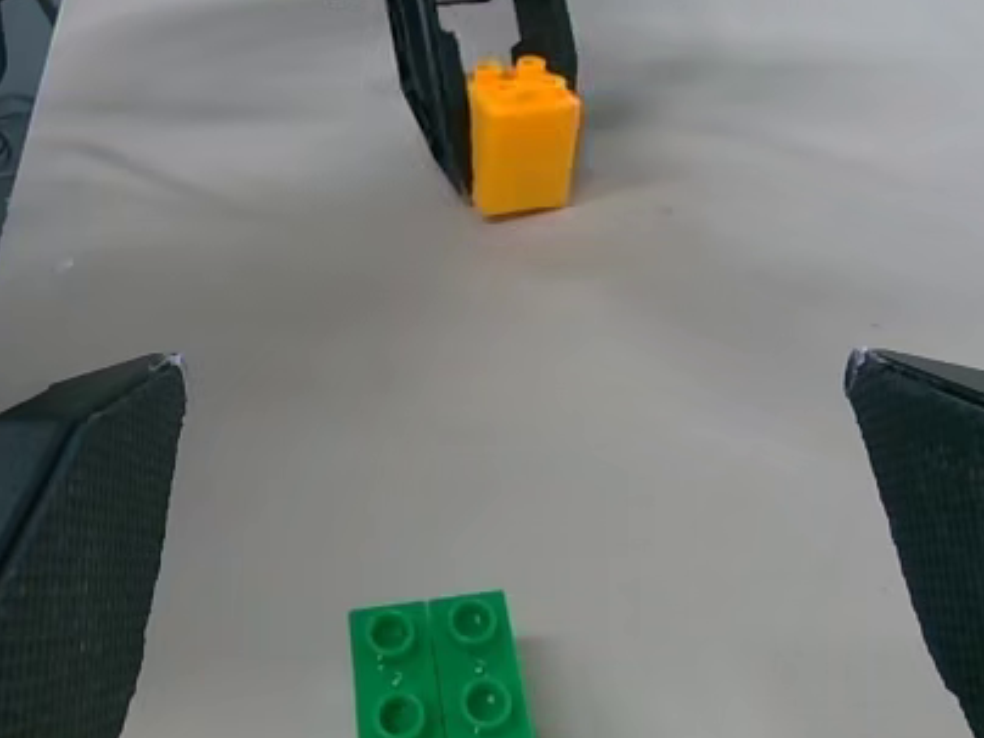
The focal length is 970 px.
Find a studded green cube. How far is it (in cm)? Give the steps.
Position in the image: (446, 736)
Edges: (358, 726), (527, 704)
Span in the image = sqrt((527 - 358)**2 + (726 - 704)**2) = 170 px
Physical span ~ 2.9 cm
Distance from the camera = focal length * physical span / span in the image = 970 * 2.9 / 170 = 16.5 cm
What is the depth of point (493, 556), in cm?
22.1
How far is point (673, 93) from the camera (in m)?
0.362
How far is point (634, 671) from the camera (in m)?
0.201
